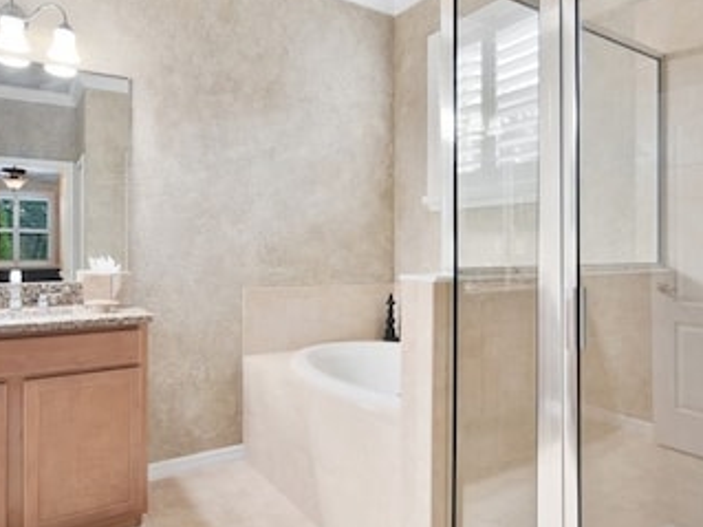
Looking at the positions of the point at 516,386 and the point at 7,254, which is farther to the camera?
the point at 7,254

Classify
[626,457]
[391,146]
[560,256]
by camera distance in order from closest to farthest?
[560,256]
[626,457]
[391,146]

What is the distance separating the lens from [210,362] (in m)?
2.78

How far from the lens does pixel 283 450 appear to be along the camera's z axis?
8.10 ft

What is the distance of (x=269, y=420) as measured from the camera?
258 cm

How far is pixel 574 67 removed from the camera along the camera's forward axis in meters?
1.13

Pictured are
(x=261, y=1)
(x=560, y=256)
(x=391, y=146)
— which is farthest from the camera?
(x=391, y=146)

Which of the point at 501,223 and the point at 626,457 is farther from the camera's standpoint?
the point at 626,457

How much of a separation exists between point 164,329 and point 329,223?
3.63 feet

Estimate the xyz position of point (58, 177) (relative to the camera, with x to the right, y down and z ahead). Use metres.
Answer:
(-1.36, -0.41, 2.41)

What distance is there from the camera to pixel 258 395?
8.84 feet

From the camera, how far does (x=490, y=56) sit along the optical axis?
1393mm

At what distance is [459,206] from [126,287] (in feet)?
5.97

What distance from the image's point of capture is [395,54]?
332 centimetres

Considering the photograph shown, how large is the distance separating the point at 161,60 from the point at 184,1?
34 centimetres

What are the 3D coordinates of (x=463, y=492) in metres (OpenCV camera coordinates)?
(0.29, 0.59, 1.37)

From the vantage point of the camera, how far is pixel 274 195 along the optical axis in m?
2.93

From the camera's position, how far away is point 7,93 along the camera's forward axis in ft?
7.62

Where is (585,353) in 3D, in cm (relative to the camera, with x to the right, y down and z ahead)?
(54, 20, 120)

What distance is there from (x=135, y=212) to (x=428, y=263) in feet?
5.37

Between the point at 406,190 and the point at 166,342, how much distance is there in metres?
1.67

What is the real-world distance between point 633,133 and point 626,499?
1.14m
